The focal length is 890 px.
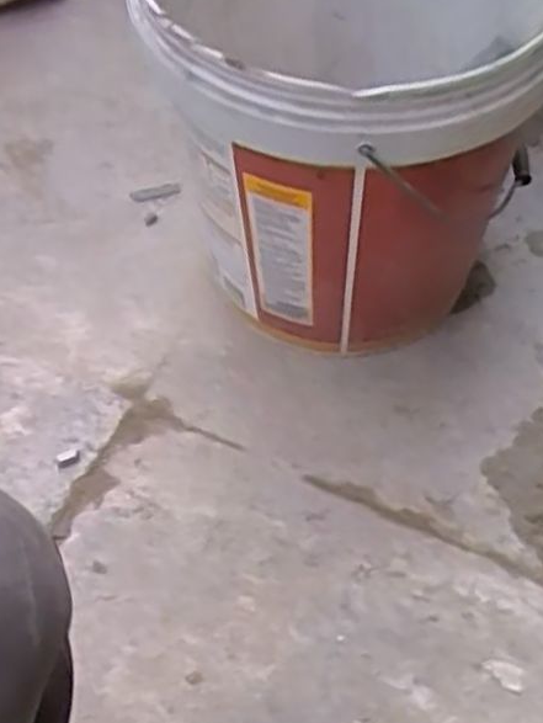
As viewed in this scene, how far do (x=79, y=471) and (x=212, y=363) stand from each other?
0.15 m

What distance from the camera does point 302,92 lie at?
0.51 meters

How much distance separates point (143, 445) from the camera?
30.03 inches

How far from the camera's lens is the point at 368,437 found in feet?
2.52

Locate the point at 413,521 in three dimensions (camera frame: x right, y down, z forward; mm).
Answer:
(117, 132, 722)

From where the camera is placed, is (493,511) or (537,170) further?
(537,170)

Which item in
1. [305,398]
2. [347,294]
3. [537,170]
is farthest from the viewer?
[537,170]

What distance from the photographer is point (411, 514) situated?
28.55 inches

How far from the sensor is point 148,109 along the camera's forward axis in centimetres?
96.2

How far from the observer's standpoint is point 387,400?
2.582 feet

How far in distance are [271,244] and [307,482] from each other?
20.5cm

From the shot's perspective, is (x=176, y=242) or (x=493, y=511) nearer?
(x=493, y=511)

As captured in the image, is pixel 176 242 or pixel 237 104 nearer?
pixel 237 104

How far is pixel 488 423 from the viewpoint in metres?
0.76

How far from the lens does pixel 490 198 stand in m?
0.71

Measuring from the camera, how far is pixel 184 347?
0.81 metres

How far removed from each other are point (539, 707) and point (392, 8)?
1.997 ft

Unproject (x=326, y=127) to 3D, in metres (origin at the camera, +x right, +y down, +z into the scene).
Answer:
(0.033, -0.140, 0.531)

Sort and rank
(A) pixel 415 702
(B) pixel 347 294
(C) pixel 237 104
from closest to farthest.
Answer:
(C) pixel 237 104 < (A) pixel 415 702 < (B) pixel 347 294

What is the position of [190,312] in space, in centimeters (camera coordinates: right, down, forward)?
(-7.5, -4.5, 82.7)

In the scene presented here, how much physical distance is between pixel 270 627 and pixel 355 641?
66 mm

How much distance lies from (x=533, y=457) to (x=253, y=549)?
0.25 meters

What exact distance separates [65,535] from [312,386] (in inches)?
9.73
